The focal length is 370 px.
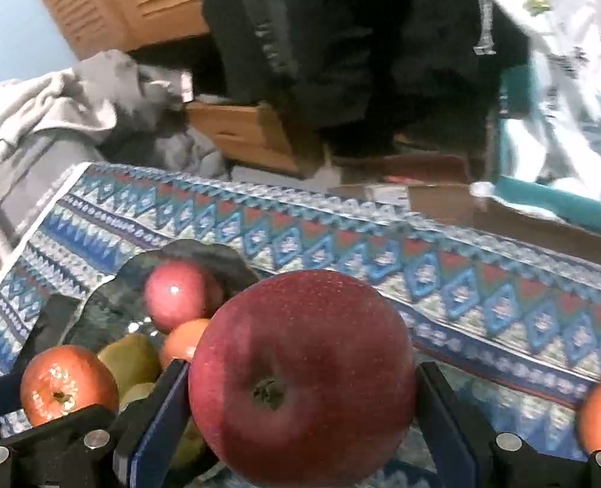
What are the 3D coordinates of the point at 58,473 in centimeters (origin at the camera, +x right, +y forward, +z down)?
(-5.6, 5.8, 5.1)

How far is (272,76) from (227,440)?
0.59 m

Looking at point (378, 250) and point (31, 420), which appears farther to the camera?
point (378, 250)

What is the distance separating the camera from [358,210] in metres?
0.34

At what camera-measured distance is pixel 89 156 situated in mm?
584

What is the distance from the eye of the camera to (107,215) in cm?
47.0

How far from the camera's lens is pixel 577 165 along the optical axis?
0.35 m

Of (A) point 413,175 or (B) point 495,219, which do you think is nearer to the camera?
(B) point 495,219

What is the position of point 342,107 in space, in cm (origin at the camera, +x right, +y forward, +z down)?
(5.9, 50.4, -19.8)

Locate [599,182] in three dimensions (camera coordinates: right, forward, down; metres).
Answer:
(0.364, 0.337, -0.085)

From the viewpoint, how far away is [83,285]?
1.358ft

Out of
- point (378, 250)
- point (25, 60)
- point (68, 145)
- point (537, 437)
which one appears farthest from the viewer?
point (25, 60)

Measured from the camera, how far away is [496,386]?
0.738ft

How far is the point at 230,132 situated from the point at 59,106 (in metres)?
0.46

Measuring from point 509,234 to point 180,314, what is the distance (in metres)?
0.38

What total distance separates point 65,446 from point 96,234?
0.42 m

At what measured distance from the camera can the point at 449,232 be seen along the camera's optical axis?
0.29 meters

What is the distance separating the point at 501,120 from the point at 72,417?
1.626ft

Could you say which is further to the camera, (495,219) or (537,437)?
(495,219)

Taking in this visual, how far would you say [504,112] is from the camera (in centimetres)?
39.6

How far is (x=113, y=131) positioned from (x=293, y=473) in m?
0.83

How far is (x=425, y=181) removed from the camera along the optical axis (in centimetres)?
66.2

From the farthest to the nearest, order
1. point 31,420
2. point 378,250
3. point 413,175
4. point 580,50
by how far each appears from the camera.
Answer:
point 413,175 > point 580,50 > point 378,250 > point 31,420
